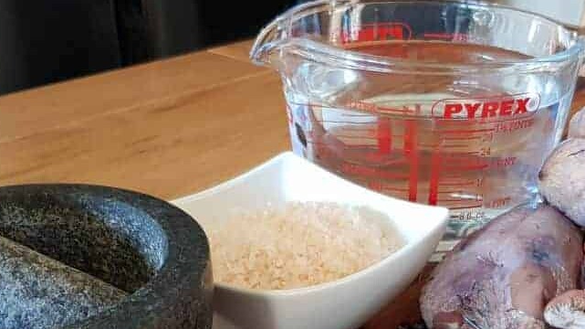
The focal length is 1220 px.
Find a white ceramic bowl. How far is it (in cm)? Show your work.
Location: (321, 302)
Opposite edges: (214, 292), (446, 218)
Apparent size = sqrt((446 - 214)**2 + (292 - 218)**2) = 244 px
True size ~ 11.5 cm
Distance from the camera = focal length * true size / apparent size = 1220 * 11.5 / 244 = 57.5 cm
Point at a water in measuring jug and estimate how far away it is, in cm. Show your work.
Location: (431, 128)
Opposite edges: (288, 111), (556, 142)
Apparent size = sqrt((556 - 288)**2 + (142 - 111)**2) = 270 px
True size ~ 14.4 cm
Distance from the camera = focal length * true size / apparent size = 1220 * 14.4 / 270 = 65.1 cm
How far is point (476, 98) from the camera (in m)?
0.63
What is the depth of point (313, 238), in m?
0.60
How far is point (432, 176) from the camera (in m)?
0.66
